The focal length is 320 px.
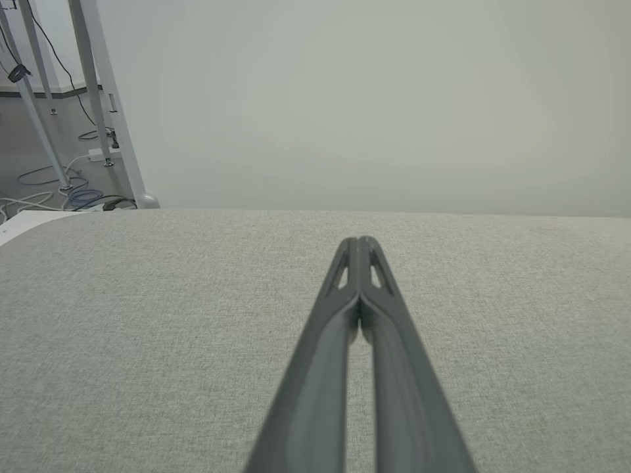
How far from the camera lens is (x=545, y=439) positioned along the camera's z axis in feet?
0.648

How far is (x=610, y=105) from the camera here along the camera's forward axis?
0.537 metres

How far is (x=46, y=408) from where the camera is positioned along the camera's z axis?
22.7cm

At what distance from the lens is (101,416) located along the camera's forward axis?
0.222m

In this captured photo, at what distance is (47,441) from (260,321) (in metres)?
0.152

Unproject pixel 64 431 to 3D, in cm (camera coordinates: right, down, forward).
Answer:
(-16.0, 12.5, 21.5)

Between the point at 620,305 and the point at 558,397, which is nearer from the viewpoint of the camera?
the point at 558,397

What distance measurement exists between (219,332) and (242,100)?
480mm

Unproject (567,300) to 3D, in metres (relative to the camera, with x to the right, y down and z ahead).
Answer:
(0.253, 0.065, 0.298)

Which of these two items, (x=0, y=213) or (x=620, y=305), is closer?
(x=620, y=305)

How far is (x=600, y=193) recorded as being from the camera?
641mm

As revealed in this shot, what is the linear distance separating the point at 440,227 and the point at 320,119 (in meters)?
0.329

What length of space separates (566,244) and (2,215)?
1.609m

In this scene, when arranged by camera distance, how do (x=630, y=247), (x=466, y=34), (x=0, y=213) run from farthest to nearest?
(x=0, y=213) > (x=466, y=34) > (x=630, y=247)

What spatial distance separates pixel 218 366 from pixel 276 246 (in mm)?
157

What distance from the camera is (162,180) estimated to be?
0.731 metres

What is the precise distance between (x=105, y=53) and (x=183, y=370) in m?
0.616

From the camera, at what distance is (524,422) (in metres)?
0.207

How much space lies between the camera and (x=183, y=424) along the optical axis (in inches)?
8.58

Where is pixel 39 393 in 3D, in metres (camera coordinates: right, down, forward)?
(-0.192, 0.110, 0.236)

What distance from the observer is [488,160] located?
24.69 inches

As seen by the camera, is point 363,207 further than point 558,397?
Yes

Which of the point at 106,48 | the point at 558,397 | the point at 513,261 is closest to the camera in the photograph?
the point at 558,397
